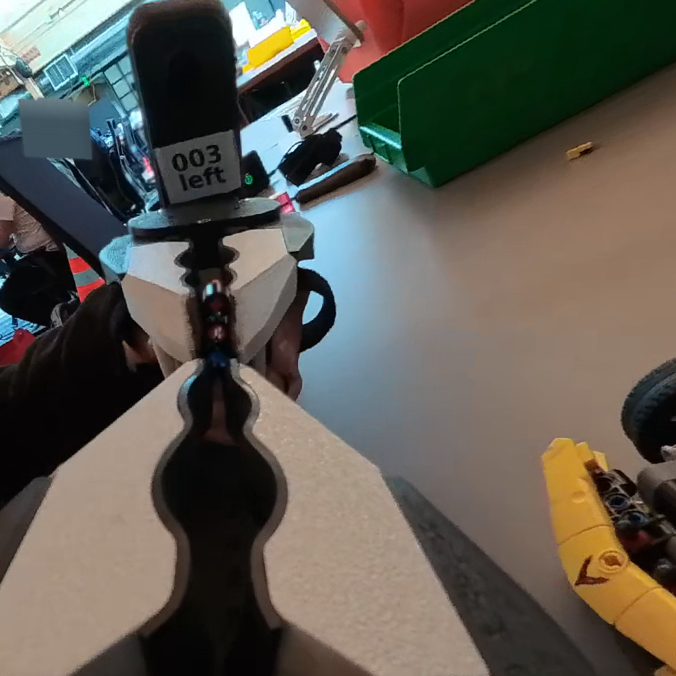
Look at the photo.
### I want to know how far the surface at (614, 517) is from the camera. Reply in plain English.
It's roughly 18.0 centimetres from the lens.

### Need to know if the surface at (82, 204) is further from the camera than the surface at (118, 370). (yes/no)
yes

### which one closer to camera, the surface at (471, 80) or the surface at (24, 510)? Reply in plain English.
Looks like the surface at (24, 510).

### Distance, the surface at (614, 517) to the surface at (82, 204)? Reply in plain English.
They're about 132.9 centimetres apart.

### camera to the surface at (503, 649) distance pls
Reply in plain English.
The surface at (503, 649) sits about 6.7 centimetres away.

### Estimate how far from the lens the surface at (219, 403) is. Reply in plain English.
22.0 centimetres, roughly.

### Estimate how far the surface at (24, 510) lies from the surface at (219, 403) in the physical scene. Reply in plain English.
They're about 14.4 centimetres apart.

